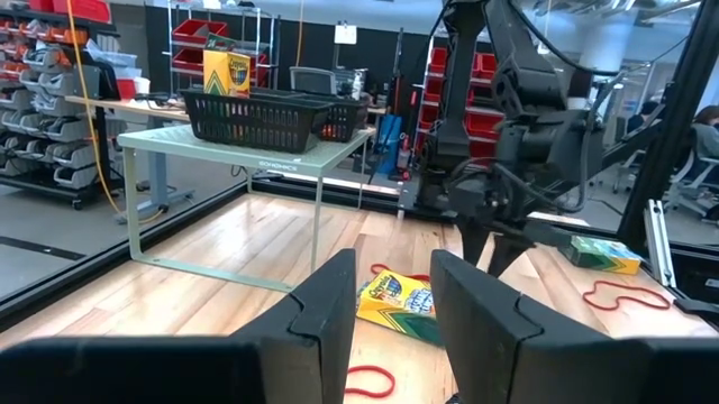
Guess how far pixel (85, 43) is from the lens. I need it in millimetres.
2144 millimetres

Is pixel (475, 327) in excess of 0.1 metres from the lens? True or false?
false

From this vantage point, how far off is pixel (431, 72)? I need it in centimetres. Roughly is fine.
356 centimetres

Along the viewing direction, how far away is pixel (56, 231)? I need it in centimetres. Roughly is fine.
211 centimetres

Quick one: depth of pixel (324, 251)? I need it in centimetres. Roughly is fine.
53 centimetres

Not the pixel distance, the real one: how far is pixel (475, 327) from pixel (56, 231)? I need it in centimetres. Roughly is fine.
273 centimetres

